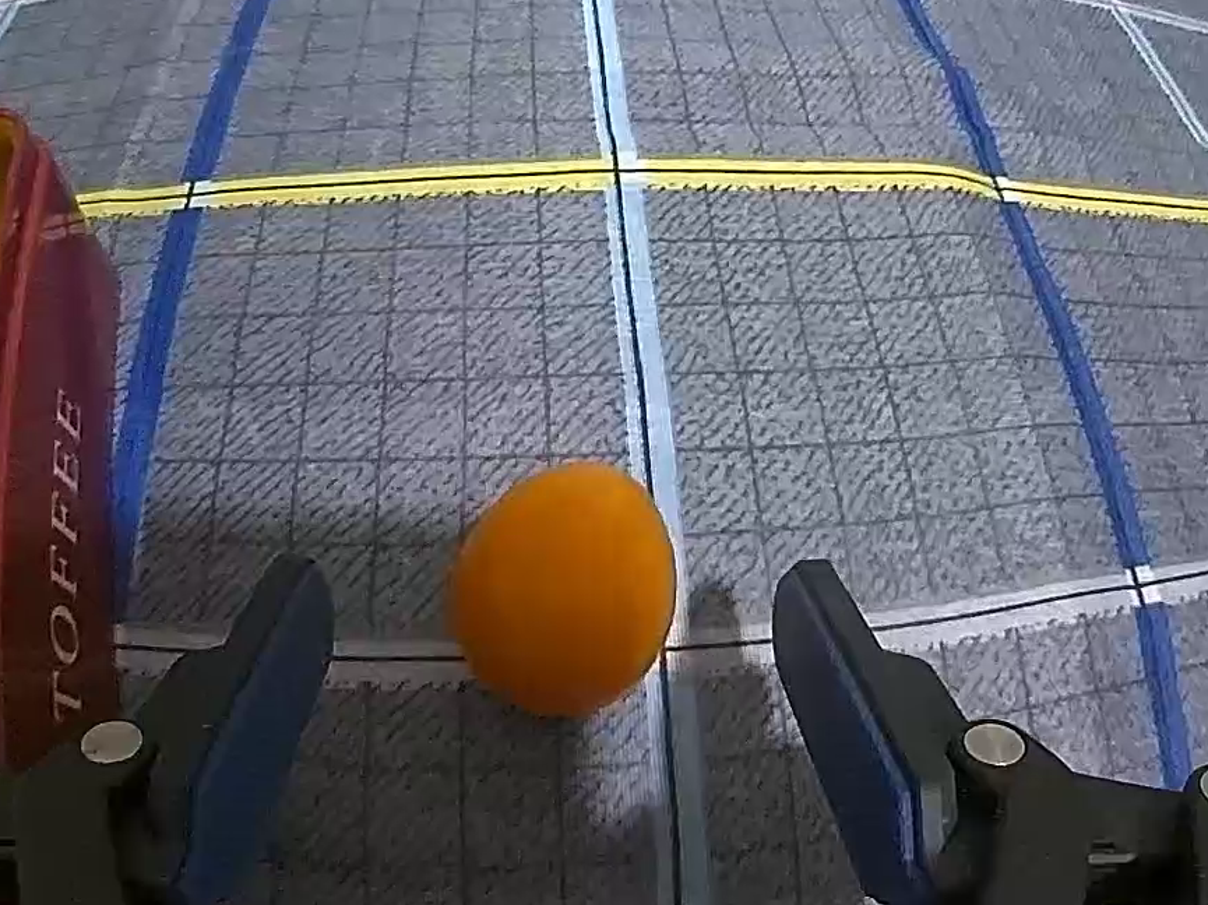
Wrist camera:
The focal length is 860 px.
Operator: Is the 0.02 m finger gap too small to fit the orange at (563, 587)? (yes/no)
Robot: Yes
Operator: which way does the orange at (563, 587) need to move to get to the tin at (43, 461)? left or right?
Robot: Left
